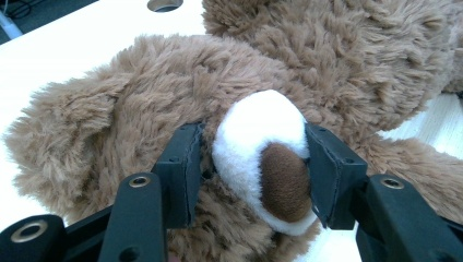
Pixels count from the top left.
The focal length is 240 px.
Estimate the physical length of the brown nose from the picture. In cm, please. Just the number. 2.7
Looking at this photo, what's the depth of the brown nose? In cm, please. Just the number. 8.1
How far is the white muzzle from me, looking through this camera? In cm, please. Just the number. 8.1
